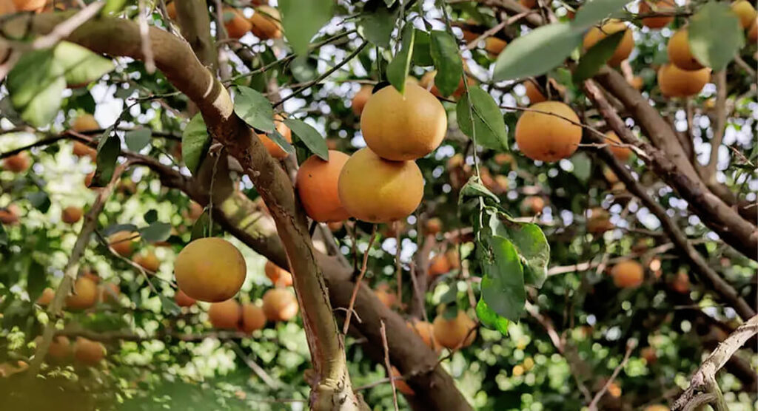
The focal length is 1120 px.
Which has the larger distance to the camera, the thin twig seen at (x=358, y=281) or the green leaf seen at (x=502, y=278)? The thin twig.
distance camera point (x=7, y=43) 83.1 cm.
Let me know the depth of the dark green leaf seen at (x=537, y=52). 86.8 cm.
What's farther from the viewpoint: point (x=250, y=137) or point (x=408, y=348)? Point (x=408, y=348).
